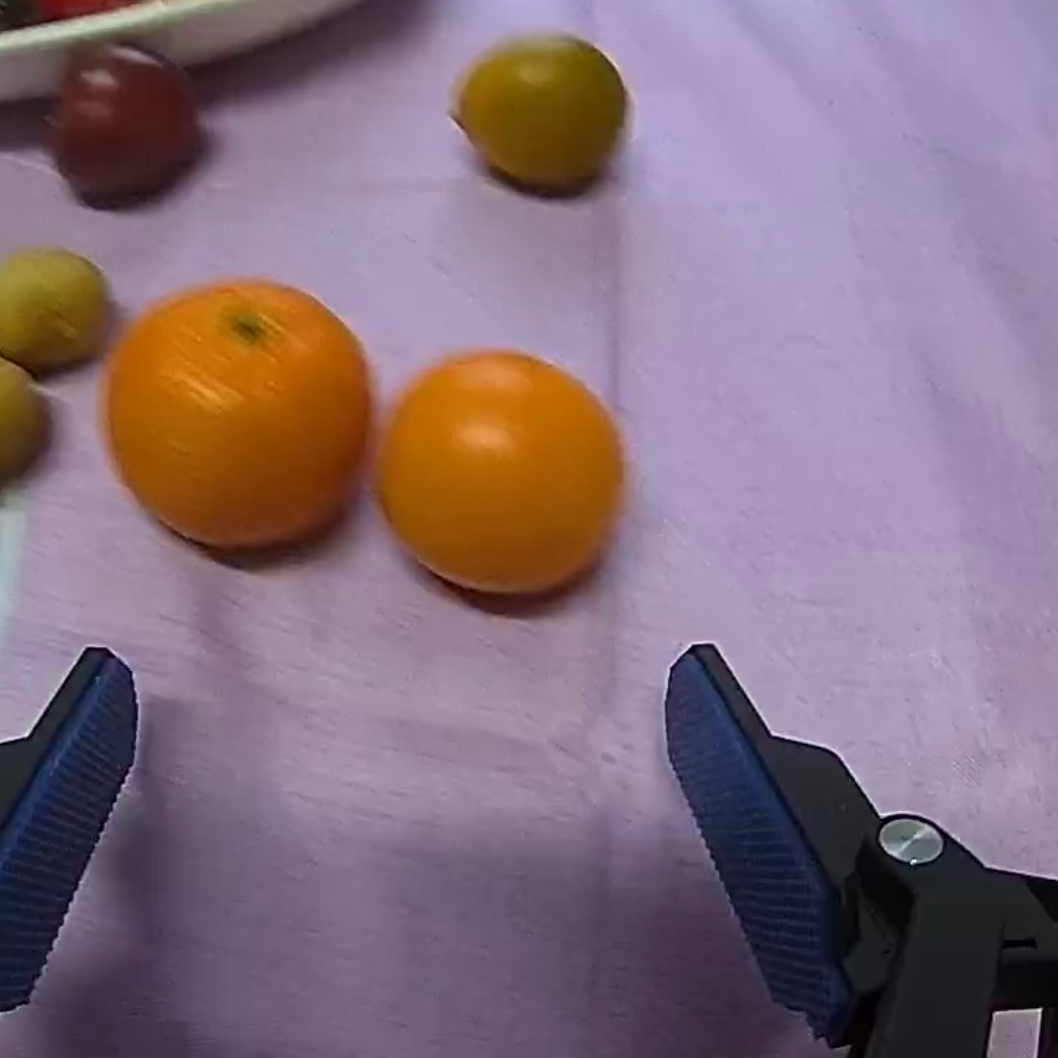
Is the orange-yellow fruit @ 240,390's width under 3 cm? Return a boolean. false
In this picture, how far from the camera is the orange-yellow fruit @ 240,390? I'd say 13.1 cm.
